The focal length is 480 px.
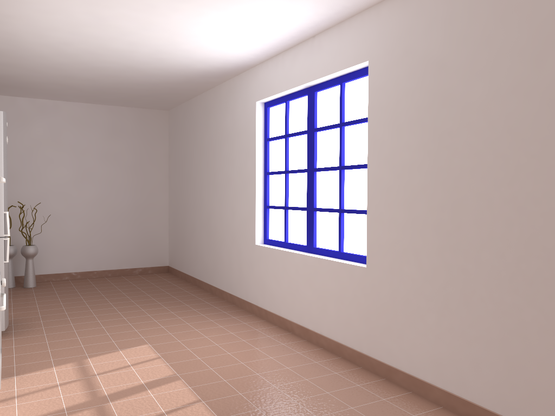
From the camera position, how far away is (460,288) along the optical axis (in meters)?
2.65

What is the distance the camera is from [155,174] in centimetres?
734

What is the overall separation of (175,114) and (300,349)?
4504 mm

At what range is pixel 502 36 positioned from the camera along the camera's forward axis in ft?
7.93

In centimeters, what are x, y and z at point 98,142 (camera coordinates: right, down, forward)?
(-257, -95, 692)

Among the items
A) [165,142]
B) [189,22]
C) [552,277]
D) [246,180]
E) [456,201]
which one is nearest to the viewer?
[552,277]

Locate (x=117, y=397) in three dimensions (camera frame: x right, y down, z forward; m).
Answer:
(-0.95, 1.13, 2.86)

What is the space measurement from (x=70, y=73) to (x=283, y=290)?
10.7ft

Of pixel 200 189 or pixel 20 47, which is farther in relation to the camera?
pixel 200 189

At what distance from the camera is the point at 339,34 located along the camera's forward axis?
3.60 meters

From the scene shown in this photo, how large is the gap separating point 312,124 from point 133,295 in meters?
3.14

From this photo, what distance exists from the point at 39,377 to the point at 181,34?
273 cm

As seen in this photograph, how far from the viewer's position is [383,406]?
109 inches

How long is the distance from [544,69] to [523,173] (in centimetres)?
49

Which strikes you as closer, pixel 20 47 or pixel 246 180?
pixel 20 47

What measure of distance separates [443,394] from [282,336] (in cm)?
163

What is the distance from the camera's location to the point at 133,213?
7.19m

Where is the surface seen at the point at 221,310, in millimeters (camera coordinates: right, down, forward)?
(-586, 1072, 5017)

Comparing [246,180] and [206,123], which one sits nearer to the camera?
[246,180]

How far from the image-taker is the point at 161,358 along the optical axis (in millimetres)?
3549

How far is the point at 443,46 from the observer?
9.01 ft

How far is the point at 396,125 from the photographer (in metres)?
3.08

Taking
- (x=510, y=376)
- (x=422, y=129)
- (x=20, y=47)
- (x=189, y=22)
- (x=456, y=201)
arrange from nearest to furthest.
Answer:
(x=510, y=376), (x=456, y=201), (x=422, y=129), (x=189, y=22), (x=20, y=47)
